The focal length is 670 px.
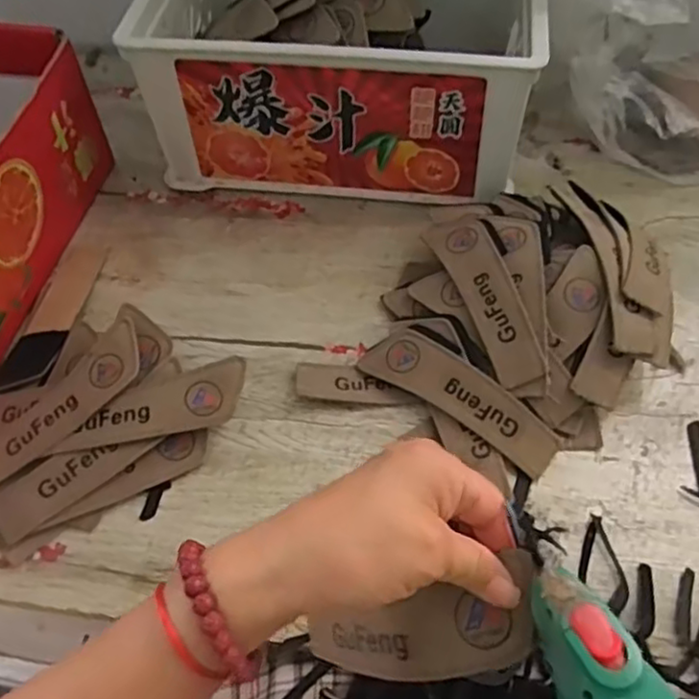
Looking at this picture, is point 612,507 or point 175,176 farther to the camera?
point 175,176

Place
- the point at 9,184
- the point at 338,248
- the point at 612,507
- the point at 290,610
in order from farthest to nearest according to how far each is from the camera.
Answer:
the point at 338,248 > the point at 9,184 > the point at 612,507 > the point at 290,610

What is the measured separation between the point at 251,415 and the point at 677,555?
306mm

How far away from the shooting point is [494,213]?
550 millimetres

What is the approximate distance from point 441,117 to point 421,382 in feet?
0.736

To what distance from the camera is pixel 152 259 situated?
1.995ft

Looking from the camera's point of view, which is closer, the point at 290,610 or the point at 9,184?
the point at 290,610

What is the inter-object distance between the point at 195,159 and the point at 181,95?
7.4cm

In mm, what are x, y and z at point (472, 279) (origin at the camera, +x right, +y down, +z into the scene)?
(95, -54, 513)

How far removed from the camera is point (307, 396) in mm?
507

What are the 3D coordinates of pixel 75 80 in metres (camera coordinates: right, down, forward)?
(-0.239, -0.235, 0.574)

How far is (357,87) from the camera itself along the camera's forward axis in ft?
1.757

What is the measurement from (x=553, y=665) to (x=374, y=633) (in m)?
0.090

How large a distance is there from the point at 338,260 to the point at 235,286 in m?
0.094

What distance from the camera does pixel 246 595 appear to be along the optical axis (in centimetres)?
25.5

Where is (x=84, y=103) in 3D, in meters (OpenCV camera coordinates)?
(-0.240, -0.223, 0.599)

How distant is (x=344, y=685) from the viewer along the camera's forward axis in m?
0.417

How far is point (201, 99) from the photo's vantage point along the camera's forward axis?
57.3 centimetres

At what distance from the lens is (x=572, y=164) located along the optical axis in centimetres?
65.3

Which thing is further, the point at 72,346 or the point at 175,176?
the point at 175,176

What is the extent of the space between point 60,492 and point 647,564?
389 millimetres

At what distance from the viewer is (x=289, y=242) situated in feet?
2.007

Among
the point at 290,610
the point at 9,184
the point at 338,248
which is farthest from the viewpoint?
the point at 338,248
